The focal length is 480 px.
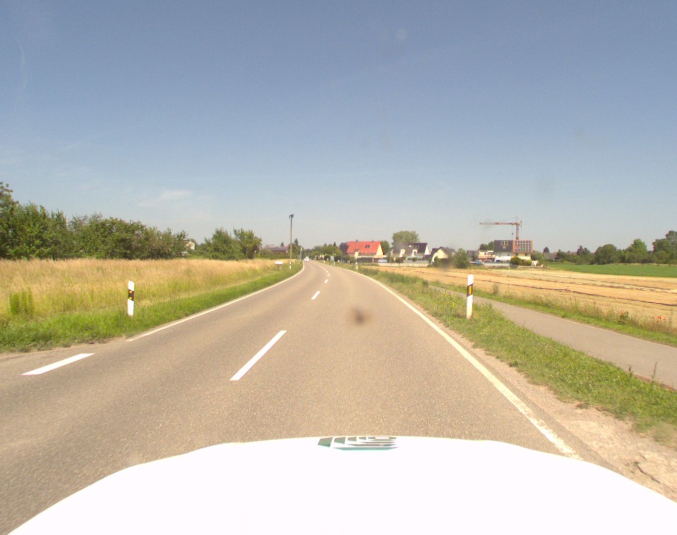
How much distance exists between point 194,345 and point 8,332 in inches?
147

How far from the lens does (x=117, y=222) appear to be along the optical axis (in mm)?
45893

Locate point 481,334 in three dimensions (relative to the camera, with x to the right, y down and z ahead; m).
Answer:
(2.70, 1.24, 9.06)

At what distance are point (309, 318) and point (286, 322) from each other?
2.55 feet

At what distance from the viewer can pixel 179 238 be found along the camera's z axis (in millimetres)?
56211

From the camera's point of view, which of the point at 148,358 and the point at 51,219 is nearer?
the point at 148,358

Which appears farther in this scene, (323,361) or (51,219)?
(51,219)

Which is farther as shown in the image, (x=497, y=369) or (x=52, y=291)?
(x=52, y=291)

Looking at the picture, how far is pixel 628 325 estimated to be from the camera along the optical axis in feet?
44.5

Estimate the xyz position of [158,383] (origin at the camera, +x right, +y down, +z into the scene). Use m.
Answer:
(-2.29, 1.46, 6.27)

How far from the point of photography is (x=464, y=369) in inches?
253

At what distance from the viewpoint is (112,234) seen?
45151 mm

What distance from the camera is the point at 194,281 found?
26474 millimetres

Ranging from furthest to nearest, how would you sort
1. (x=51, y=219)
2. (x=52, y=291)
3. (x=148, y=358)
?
(x=51, y=219) > (x=52, y=291) > (x=148, y=358)

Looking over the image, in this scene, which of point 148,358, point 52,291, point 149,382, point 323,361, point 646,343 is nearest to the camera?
point 149,382

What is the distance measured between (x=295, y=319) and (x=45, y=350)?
536 cm

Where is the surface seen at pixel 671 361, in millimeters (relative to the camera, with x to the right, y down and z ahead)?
(5593, 1551, 7998)

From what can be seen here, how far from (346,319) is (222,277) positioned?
877 inches

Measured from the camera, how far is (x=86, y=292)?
1597 cm

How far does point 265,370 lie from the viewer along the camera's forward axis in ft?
21.9

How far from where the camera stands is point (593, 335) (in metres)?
11.0

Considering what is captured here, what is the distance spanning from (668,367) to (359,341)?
4.95 m

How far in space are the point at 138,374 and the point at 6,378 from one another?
1774mm
